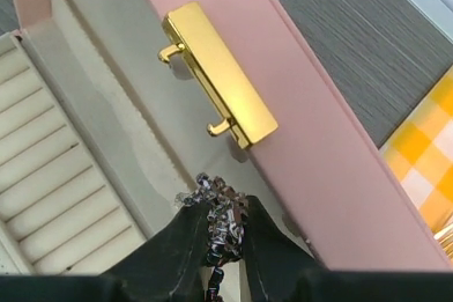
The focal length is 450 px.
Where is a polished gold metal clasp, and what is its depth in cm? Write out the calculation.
Location: (191, 32)
Edge pixels: (168, 15), (253, 143)
Size in pixels = sqrt((253 - 168)**2 + (143 - 15)**2) = 154 px
Physical size ~ 3.1 cm
Depth = focal length * physical size / size in pixels = 450 * 3.1 / 154 = 9.1 cm
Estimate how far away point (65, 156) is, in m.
0.258
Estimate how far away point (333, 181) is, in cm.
9.8
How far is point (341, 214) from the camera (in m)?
0.097
